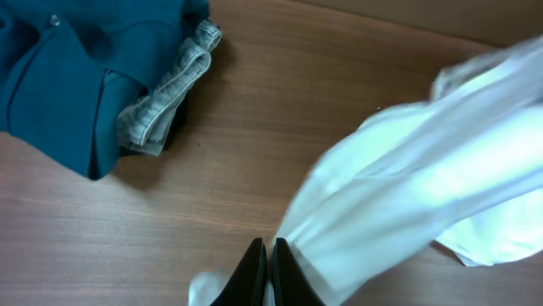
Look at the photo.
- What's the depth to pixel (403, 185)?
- 24.7 centimeters
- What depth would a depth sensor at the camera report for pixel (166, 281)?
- 31.8 centimeters
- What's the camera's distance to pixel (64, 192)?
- 32.6 centimeters
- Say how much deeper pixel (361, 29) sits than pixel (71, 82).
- 22.9 centimeters
